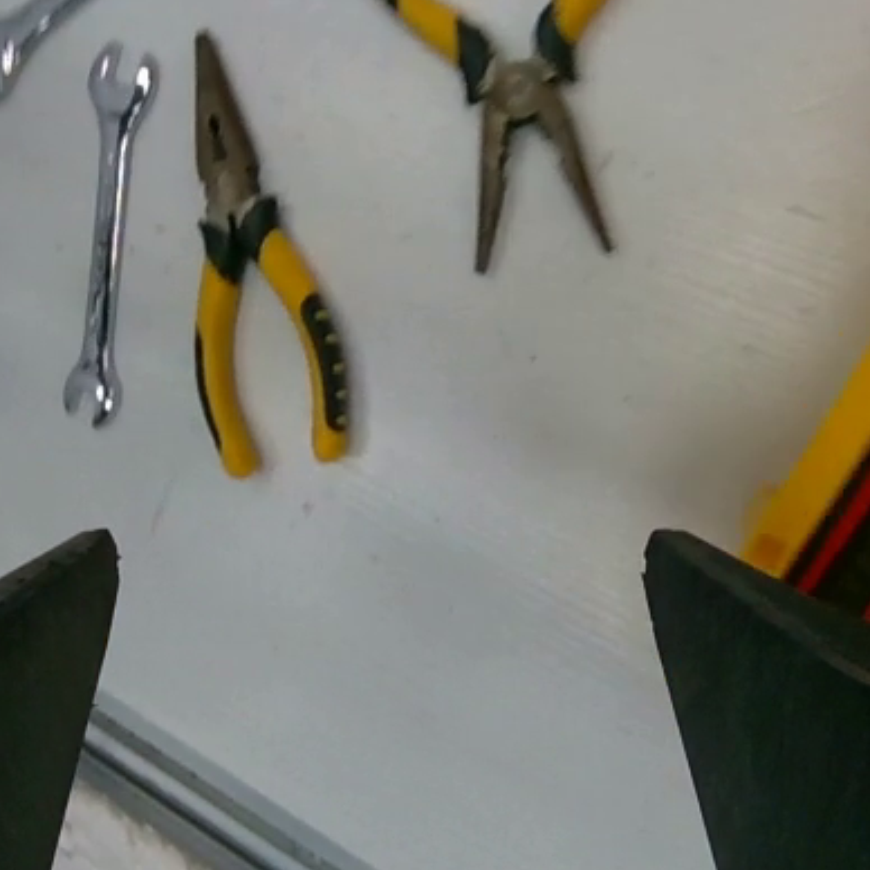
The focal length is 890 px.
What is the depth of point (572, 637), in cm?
29.6
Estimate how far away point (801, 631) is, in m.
0.095
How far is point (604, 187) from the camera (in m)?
0.284
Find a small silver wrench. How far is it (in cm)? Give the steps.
Position in the image: (119, 99)
Edges: (86, 403), (122, 80)
Apparent size = sqrt((122 - 86)**2 + (403 - 80)**2) = 325 px
Physical size ~ 12.9 cm
Depth = focal length * physical size / apparent size = 890 * 12.9 / 325 = 35.3 cm
